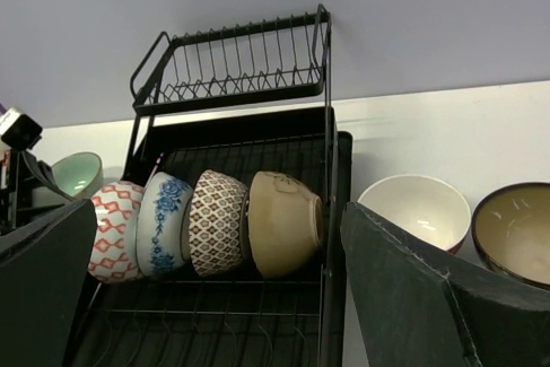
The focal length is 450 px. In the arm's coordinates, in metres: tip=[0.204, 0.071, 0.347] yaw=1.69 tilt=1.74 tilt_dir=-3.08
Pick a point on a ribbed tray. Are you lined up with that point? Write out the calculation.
Ribbed tray: pixel (201, 363)
Going straight down, the gripper lands: below the picture
Offset right in the picture ≈ -0.131 m
Offset up in the picture ≈ 0.105 m
Picture right, in the arm's axes = (cos(yaw), sin(yaw)) = (cos(1.69), sin(1.69)) = (-0.119, 0.993)
Picture up, in the arm's axes = (-sin(yaw), cos(yaw)) = (-0.993, -0.119)
Move = offset right × picture right + offset up × picture up = -0.131 × (-0.119, 0.993) + 0.105 × (-0.993, -0.119) = (-0.089, -0.143) m
Goal = tip + move = (0.204, 0.071) + (-0.089, -0.143) = (0.115, -0.072) m
Distance to move = √((-0.089)² + (-0.143)²) = 0.168 m
Lined up (within 0.02 m)? 0.168 ≥ 0.02, so no
